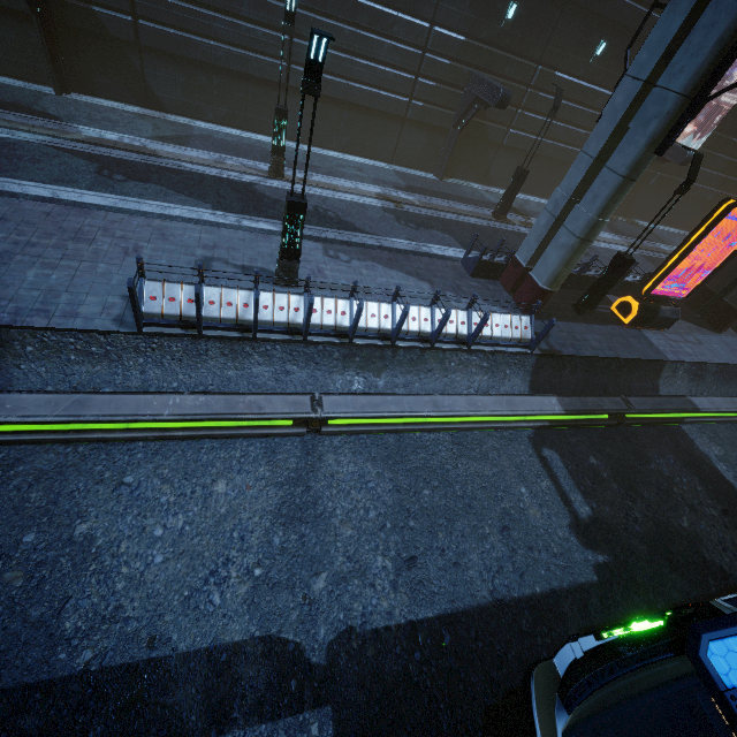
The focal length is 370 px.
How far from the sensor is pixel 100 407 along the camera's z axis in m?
7.08

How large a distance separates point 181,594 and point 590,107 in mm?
28041

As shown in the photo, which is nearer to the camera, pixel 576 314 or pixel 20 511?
pixel 20 511

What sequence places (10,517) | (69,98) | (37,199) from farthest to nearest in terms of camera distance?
(69,98) > (37,199) > (10,517)

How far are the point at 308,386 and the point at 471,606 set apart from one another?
5.90 m

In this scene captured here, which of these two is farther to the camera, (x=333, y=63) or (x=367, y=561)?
(x=333, y=63)

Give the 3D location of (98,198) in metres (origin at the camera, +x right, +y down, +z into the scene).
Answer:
(-8.10, -5.10, 11.05)

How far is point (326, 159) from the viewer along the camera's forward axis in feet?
60.5

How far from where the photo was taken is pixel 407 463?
8.91 metres

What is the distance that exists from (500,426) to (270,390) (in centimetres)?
635

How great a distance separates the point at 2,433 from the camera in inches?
267

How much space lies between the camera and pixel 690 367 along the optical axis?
14.2 meters

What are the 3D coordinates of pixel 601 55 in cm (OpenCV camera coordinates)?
(1192, -1599, 1884)

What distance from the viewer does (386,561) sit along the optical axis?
23.8 ft

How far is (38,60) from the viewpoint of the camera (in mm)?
14992

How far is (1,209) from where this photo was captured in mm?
9602

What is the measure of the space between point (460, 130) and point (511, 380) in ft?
48.9

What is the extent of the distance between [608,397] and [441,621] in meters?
8.77

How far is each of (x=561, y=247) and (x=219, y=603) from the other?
41.5ft

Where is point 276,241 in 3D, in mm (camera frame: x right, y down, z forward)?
(-3001, -4171, 12078)

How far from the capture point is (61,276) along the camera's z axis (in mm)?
8570

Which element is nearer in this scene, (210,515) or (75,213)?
(210,515)

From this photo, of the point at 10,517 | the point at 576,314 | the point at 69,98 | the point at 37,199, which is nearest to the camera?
the point at 10,517
